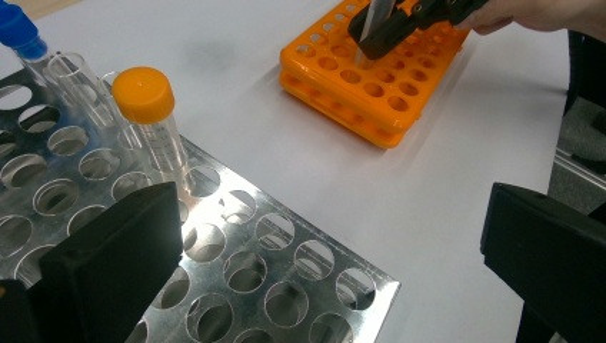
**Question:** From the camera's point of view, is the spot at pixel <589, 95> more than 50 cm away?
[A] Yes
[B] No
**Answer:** A

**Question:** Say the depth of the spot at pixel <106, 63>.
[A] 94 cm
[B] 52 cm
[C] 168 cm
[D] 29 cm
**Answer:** D

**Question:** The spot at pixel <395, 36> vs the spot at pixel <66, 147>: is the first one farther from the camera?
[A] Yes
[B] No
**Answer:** A

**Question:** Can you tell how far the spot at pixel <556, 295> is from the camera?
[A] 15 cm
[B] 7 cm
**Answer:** B

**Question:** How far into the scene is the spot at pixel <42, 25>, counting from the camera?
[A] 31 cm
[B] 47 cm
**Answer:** A

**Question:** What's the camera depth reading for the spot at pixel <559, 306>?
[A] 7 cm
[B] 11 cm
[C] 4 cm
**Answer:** A

